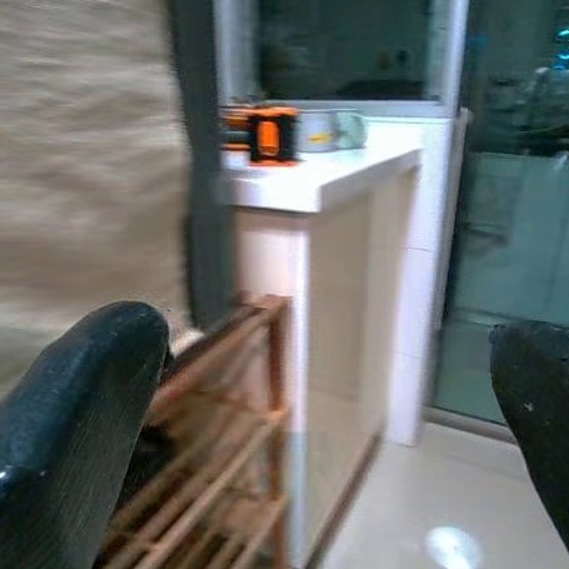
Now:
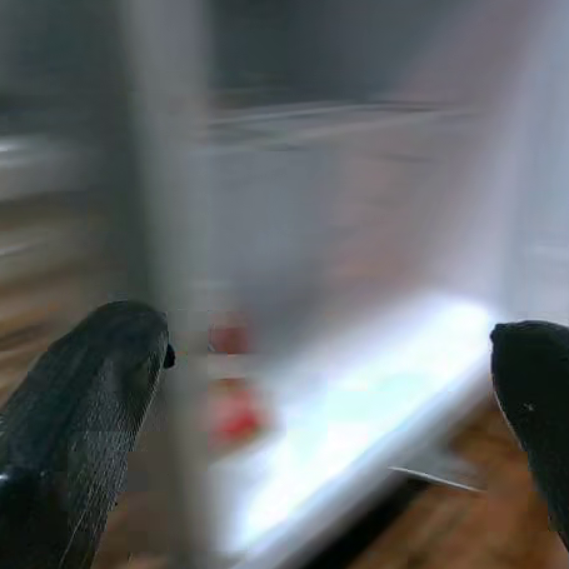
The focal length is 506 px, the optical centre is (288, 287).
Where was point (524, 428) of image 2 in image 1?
on the gripper
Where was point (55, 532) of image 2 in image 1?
on the gripper
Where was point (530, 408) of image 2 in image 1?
on the gripper
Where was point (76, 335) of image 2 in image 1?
on the gripper
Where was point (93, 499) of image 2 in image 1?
on the gripper
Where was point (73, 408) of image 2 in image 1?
on the gripper
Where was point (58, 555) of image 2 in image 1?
on the gripper
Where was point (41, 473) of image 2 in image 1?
on the gripper
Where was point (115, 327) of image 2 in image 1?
on the gripper
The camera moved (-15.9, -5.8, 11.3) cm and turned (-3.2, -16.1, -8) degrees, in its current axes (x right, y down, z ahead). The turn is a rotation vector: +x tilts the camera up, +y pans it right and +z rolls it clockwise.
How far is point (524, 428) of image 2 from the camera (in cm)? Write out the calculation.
Same point in image 1: it moves with the camera, so can't triangulate
Estimated depth ≈ 8.7 cm
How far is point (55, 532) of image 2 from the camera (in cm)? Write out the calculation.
Same point in image 1: it moves with the camera, so can't triangulate
Estimated depth ≈ 6.3 cm
